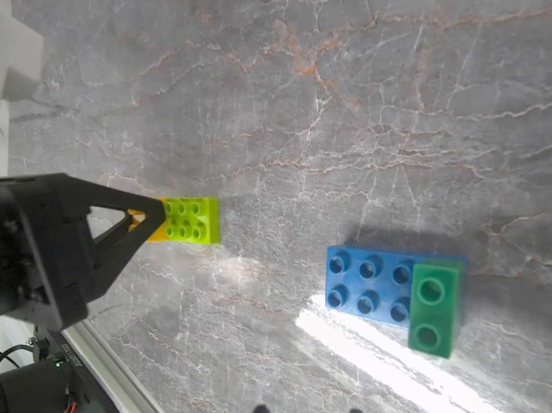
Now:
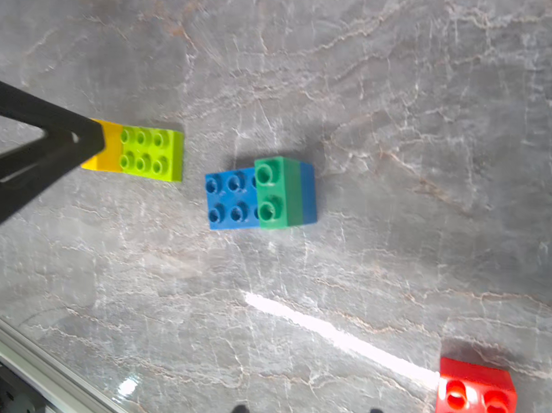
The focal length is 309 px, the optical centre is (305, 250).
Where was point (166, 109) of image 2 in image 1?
[282, 155]
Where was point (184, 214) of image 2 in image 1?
[287, 272]
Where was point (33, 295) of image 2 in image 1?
[118, 308]
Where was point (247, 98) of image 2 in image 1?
[387, 160]
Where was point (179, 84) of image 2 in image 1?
[302, 130]
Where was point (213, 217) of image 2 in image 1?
[334, 300]
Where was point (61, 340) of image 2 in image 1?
[139, 360]
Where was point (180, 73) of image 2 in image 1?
[304, 118]
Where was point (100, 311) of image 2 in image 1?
[181, 345]
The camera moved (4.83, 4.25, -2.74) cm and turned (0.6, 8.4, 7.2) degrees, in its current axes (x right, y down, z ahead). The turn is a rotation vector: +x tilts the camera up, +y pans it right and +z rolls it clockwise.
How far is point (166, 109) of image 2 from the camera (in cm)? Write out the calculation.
Same point in image 1: (282, 155)
Lens distortion: small, but non-square pixels can throw off triangulation
Estimated depth ≈ 21.5 cm
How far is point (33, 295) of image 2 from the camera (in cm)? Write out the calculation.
Same point in image 1: (118, 308)
Lens distortion: small
Corrected for the turn = (118, 308) rotated by (-0.6, -8.4, -7.2) degrees = (60, 346)
Disparity in y = 346 − 295 = 51 px
Pixels from centre = 346 − 250 = 96 px
Depth = (focal length × move down − pixels from centre × move ahead) ÷ disparity = (309 × 4.25 − 96 × (-2.74)) ÷ 51 = (1313.25 − (-263.04)) ÷ 51 = 1576.29 ÷ 51 = 30.9 cm
